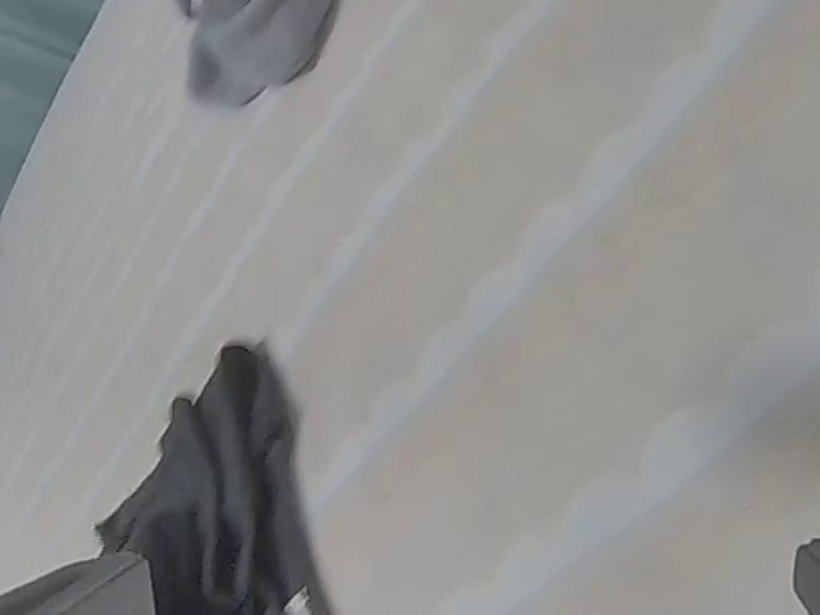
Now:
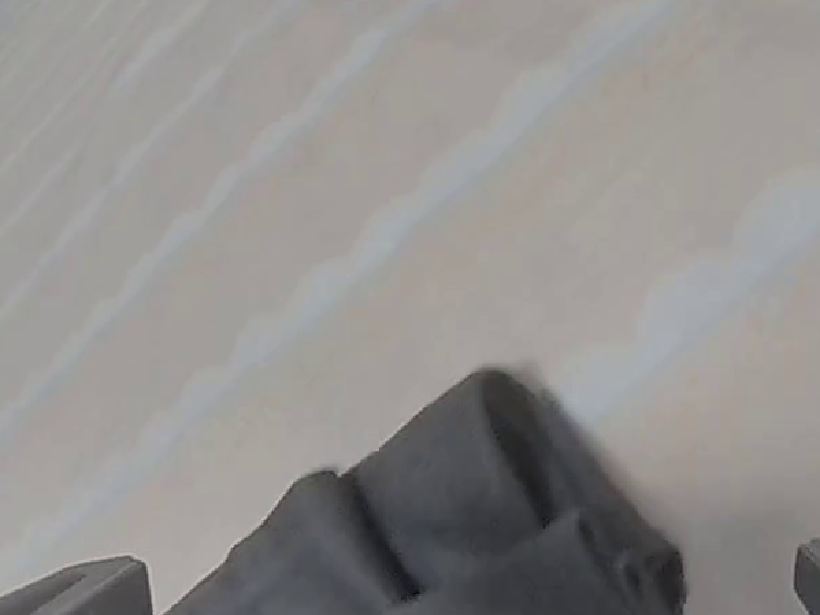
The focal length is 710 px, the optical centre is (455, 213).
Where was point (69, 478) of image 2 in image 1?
[120, 431]
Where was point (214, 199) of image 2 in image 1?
[175, 258]
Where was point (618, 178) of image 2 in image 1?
[298, 240]
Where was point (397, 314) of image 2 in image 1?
[230, 318]
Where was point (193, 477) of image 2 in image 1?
[165, 416]
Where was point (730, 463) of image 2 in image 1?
[310, 381]
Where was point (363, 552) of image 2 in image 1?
[193, 433]
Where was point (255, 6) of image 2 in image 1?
[195, 123]
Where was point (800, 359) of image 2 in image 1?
[334, 330]
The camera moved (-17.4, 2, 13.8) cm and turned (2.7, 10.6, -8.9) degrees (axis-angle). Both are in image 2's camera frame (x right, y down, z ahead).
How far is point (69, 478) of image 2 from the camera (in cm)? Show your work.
In image 1: (120, 431)
Lens distortion: too large to triangulate
Depth ≈ 25.0 cm
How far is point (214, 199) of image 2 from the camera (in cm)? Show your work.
In image 1: (175, 258)
Lens distortion: too large to triangulate
Depth ≈ 27.0 cm
